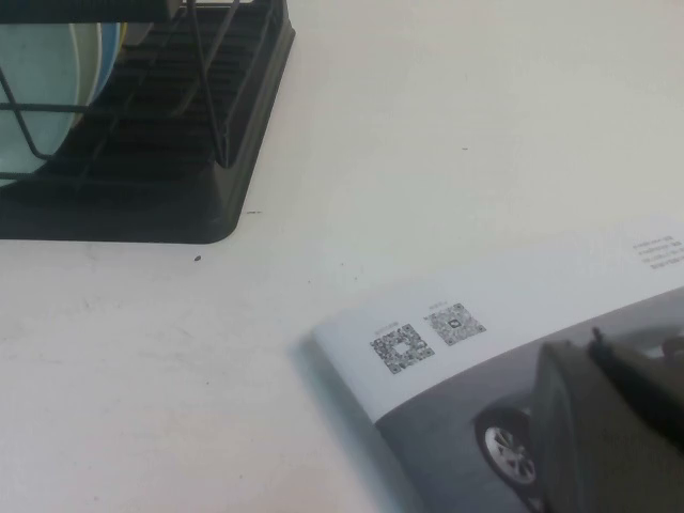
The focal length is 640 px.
<question>Can you tell how far the printed leaflet near column 512, row 341 is from the camera (centimeters)?</question>
<answer>~27.0 cm.</answer>
<question>Can you tell how far pixel column 181, row 386 is from the camera (centimeters)?</question>
<answer>~27.7 cm.</answer>
<question>Can you tell how far pixel column 435, row 284 is from the camera (centimeters)?</question>
<answer>~30.0 cm.</answer>
